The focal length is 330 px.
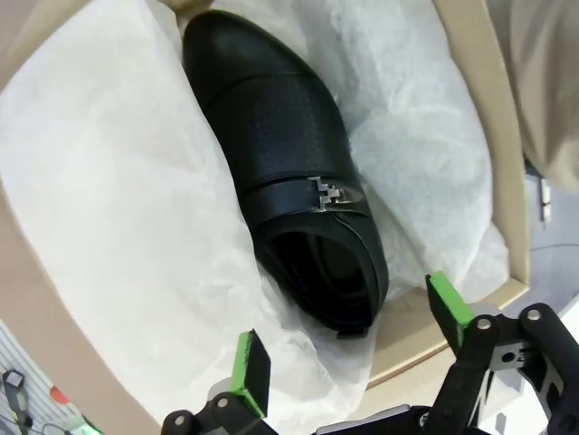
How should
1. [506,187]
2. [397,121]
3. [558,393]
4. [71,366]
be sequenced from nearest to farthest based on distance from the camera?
1. [558,393]
2. [397,121]
3. [506,187]
4. [71,366]

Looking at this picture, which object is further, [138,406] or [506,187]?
[138,406]

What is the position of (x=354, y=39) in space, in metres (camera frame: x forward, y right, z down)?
(0.174, 0.035, -0.118)

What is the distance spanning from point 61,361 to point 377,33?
47.4 centimetres

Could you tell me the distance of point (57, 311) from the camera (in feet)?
0.965

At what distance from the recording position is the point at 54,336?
0.997ft

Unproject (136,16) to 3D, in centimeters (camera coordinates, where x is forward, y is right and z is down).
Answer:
(13.8, -8.9, -12.0)

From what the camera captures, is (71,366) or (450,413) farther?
(71,366)

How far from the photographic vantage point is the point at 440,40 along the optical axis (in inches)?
7.13

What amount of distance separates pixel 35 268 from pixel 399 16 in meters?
0.405

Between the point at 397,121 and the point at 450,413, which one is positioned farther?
the point at 397,121

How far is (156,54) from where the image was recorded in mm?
148

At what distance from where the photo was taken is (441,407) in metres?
0.076

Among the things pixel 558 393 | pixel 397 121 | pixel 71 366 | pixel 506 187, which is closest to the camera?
pixel 558 393

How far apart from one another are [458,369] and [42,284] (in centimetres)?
38.4

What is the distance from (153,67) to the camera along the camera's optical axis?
0.151 meters

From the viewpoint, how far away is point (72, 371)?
324 millimetres

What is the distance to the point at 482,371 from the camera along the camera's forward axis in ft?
0.268

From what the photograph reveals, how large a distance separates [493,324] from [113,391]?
42.9cm

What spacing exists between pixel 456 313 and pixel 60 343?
0.413 m

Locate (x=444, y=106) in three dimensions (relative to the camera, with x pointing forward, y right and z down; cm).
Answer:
(19.9, 10.2, -8.8)

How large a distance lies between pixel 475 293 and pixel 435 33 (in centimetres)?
22.4

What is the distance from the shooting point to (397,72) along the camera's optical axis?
183mm
